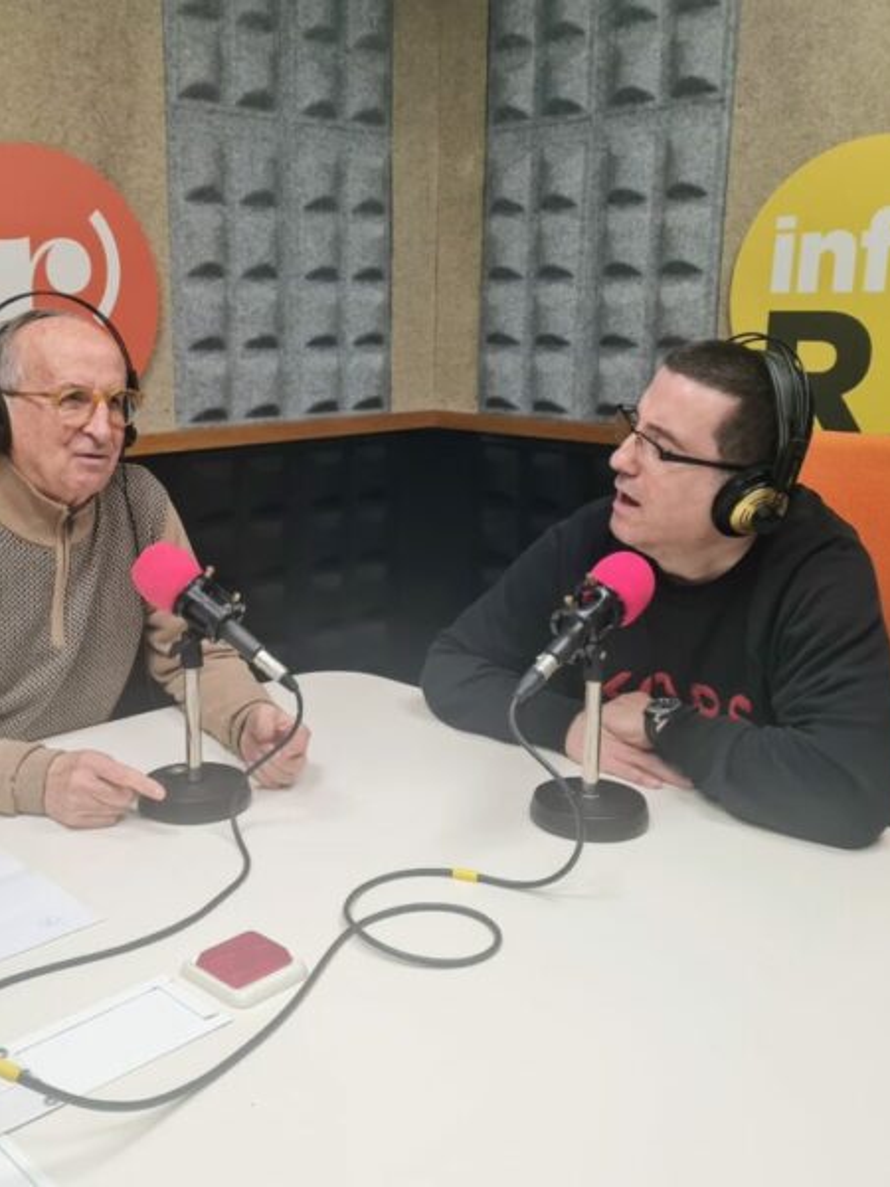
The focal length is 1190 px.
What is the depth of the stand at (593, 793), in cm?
130.4
